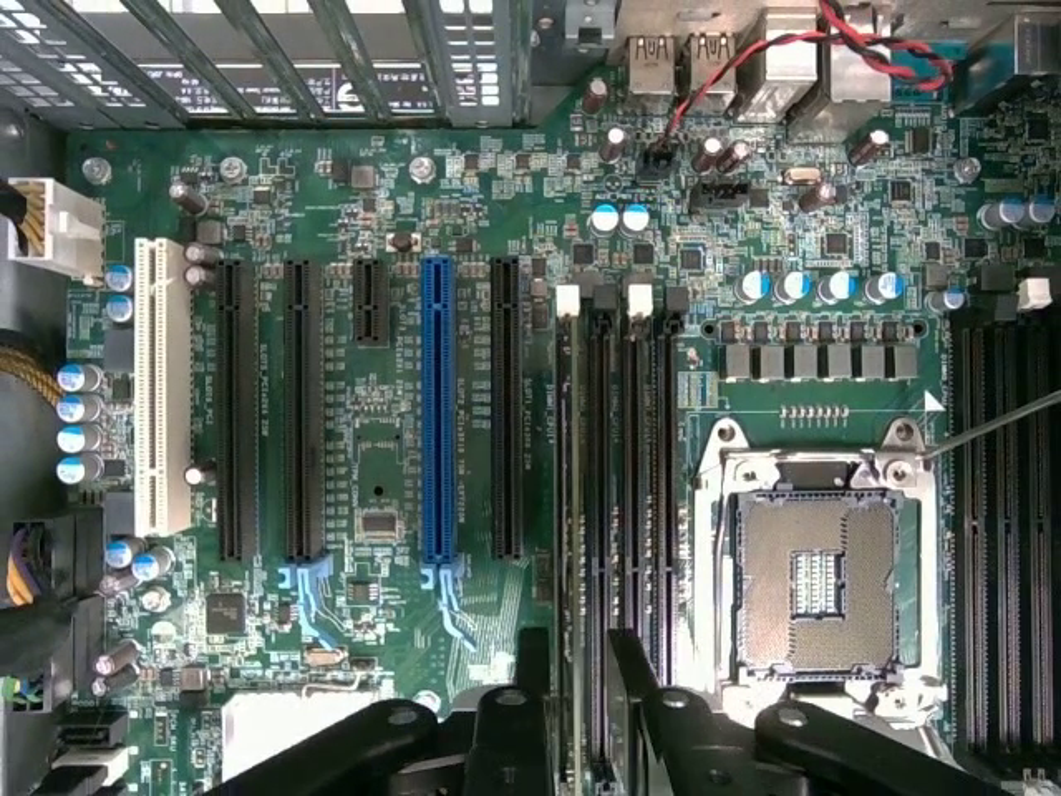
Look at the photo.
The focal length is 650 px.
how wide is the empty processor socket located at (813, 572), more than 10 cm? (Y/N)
N

